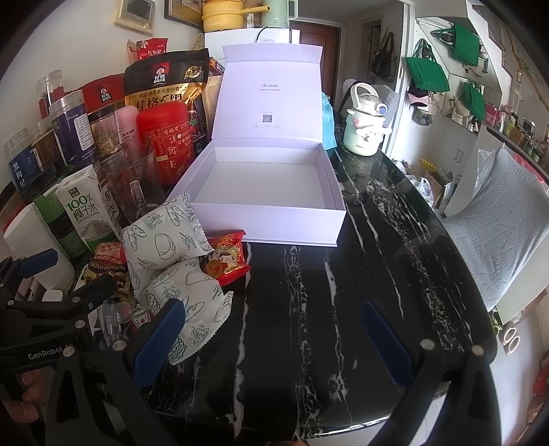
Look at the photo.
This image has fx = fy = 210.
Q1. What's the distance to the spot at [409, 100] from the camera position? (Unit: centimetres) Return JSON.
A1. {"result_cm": 132.8}

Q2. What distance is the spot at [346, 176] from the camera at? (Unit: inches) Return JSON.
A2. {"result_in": 15.9}

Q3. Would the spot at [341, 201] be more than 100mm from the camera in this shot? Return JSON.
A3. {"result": true}

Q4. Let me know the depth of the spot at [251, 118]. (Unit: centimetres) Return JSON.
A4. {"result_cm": 37.9}

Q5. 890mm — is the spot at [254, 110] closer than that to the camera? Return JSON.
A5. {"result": true}

